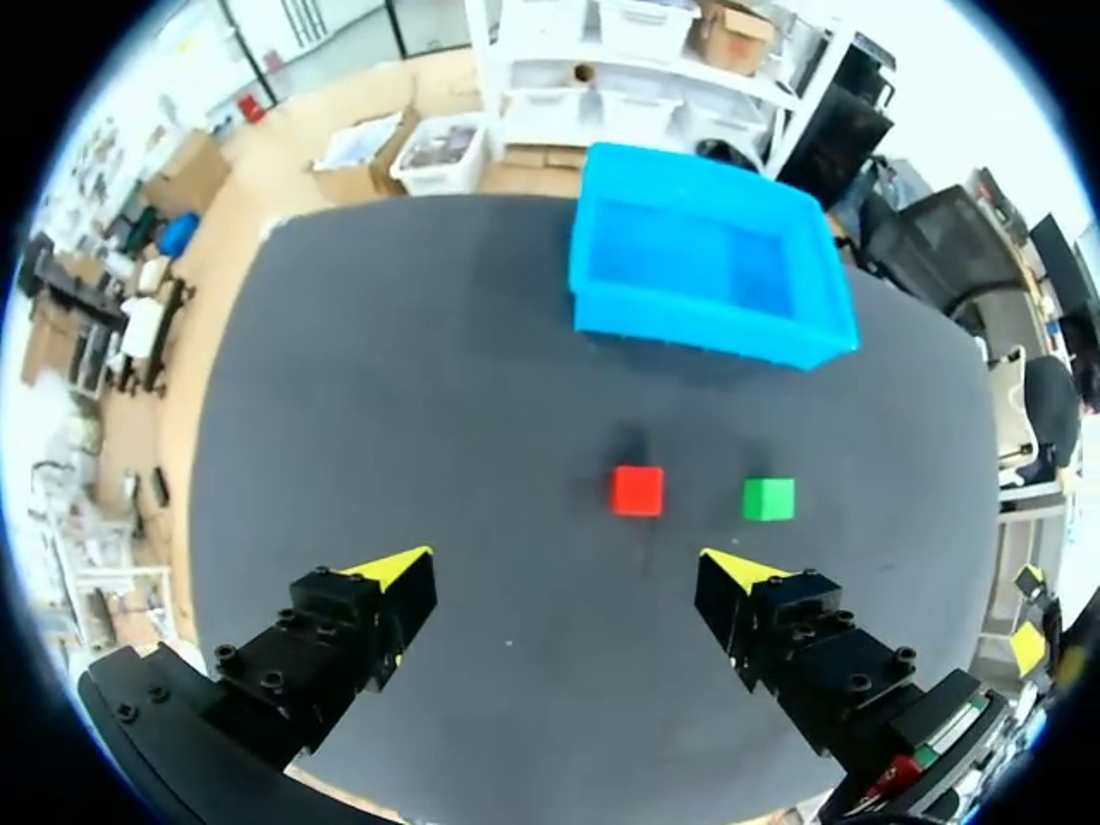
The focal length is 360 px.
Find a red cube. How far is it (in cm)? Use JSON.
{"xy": [636, 490], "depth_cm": 22.9}
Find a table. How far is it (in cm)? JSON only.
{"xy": [432, 396], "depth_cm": 26.5}
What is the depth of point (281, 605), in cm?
22.0
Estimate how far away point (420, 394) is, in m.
0.265
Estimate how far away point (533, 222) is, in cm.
30.5
